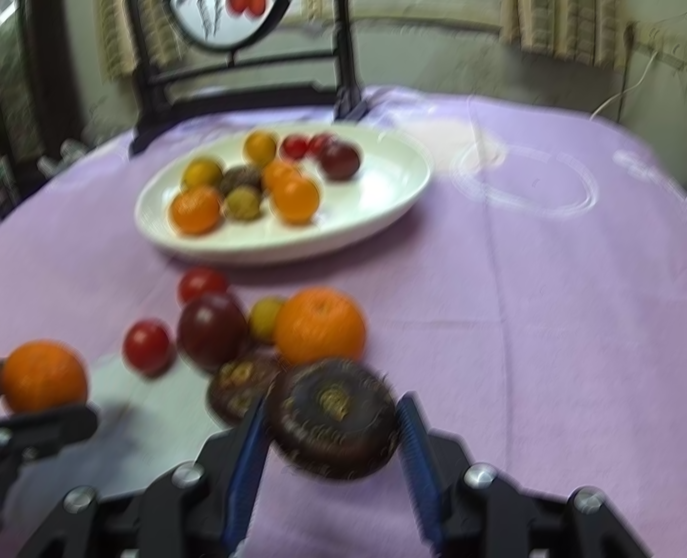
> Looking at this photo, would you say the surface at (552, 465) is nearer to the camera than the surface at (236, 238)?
yes
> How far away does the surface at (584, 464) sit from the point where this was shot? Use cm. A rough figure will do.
13
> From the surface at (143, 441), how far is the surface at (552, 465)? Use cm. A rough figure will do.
20
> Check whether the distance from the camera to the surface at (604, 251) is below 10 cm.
no
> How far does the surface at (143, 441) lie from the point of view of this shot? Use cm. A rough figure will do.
16
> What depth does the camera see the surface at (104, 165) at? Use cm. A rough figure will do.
49
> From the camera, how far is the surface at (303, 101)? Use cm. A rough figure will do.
49
